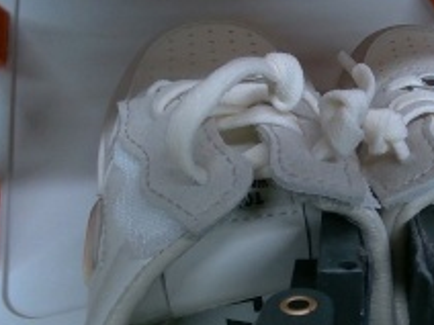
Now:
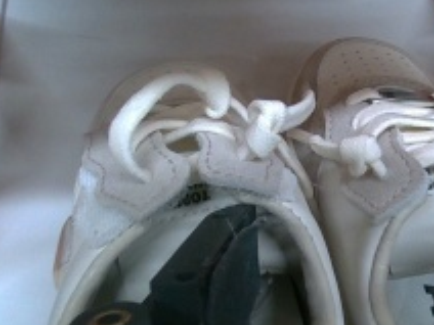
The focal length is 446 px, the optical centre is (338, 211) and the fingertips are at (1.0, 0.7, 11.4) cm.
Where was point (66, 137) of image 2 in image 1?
[82, 128]
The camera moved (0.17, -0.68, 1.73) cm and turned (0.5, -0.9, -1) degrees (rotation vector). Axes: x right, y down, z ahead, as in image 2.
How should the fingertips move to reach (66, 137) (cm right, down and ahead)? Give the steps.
In image 1: (82, 128)
Lens distortion: small
With the camera's turn undone = (82, 128) rotated by (-0.5, 0.9, 1) degrees = (93, 128)
Disparity in x = 93 - 66 = 27 px
Pixels from centre = 93 - 338 = -245 px
Depth = (focal length · move right - pixels from centre · move ahead) / disparity = (446 · 0.17 - (-245) · 1.73) / 27 = (75.82 - (-423.85)) / 27 = 499.67 / 27 = 18.5 cm
Right of the camera = (x - centre x) · depth / focal length = (66 - 338) · 18.5 / 446 = -11.3 cm
Down from the camera = (y - centre y) · depth / focal length = (137 - 211) · 18.5 / 446 = -3.1 cm
From the fingertips = (right, down, depth) - fingertips = (-11.3, -3.1, 18.5) - (1.0, 0.7, 11.4) = (-12.3, -3.8, 7.1) cm
Is that point where the fingertips would close? no
